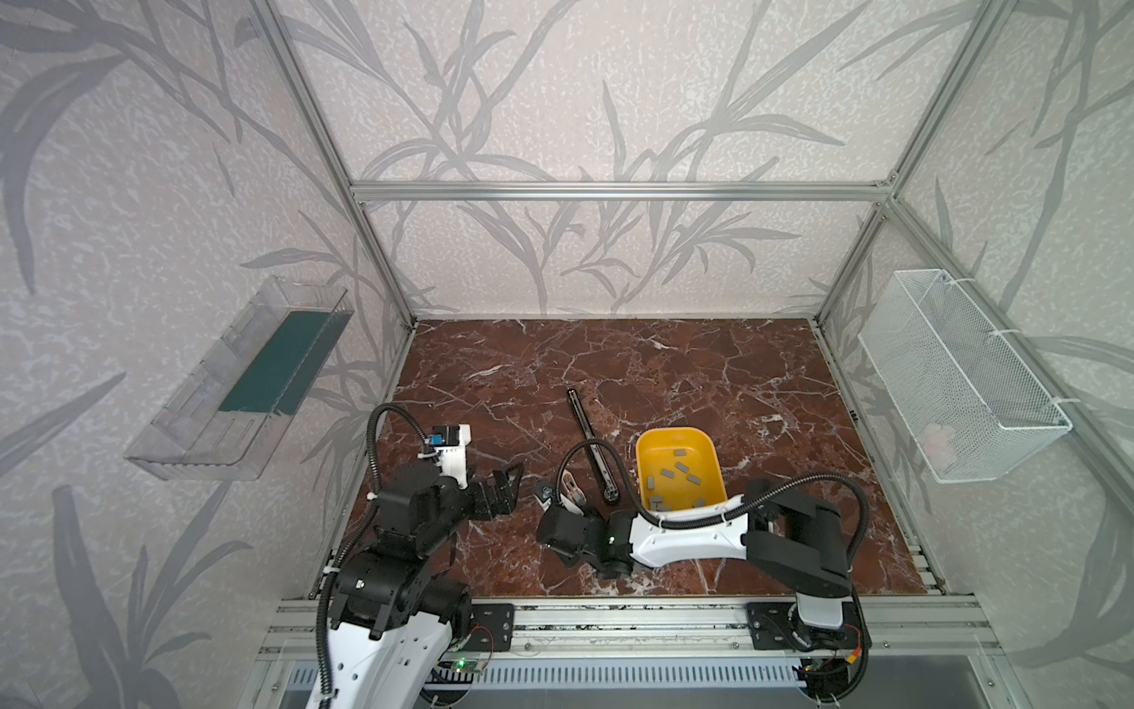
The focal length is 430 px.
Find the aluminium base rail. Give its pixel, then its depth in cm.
(491, 623), 75.6 cm
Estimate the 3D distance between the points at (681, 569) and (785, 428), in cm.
41.5
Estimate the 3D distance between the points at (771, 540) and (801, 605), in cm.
23.9
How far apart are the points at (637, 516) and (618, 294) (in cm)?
74.0
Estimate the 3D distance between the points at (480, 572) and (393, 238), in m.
0.792
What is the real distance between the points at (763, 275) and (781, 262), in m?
0.054
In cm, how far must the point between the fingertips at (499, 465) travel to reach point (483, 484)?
10.7
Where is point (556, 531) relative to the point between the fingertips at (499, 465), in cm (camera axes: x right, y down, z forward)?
10.3, 7.0, -9.8
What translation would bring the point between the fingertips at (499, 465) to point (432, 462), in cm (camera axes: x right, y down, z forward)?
-4.6, -4.6, -17.0
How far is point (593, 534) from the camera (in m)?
0.650
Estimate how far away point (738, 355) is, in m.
1.160
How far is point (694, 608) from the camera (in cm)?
78.9
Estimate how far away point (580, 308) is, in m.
1.258
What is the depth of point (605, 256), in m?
1.132
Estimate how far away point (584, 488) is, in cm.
91.7
